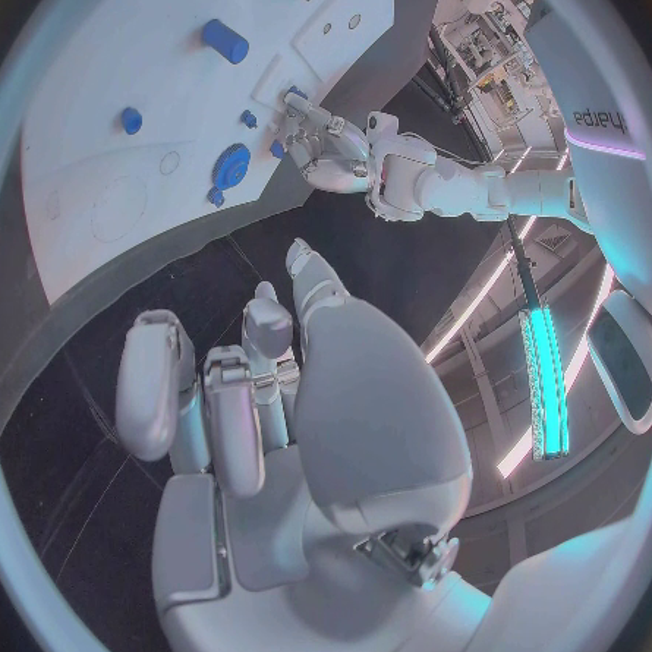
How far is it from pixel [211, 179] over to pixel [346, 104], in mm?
about 338 mm
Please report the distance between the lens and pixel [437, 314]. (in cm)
about 128.4 cm
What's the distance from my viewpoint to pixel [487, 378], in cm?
about 198.4 cm
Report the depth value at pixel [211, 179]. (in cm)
about 21.4 cm
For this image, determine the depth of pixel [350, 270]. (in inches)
about 45.0 in
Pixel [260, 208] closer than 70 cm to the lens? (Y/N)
Y
